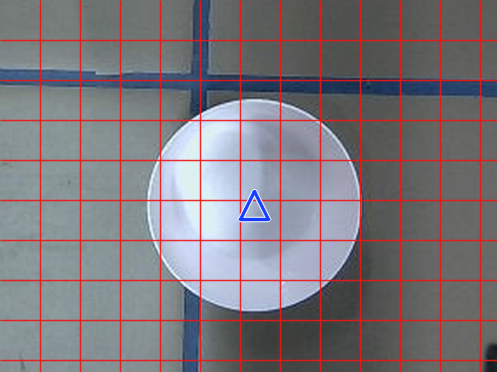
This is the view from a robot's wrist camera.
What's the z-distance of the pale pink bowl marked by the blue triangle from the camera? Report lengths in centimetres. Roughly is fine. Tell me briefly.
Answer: About 48cm.
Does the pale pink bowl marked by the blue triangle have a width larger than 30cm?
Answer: nope
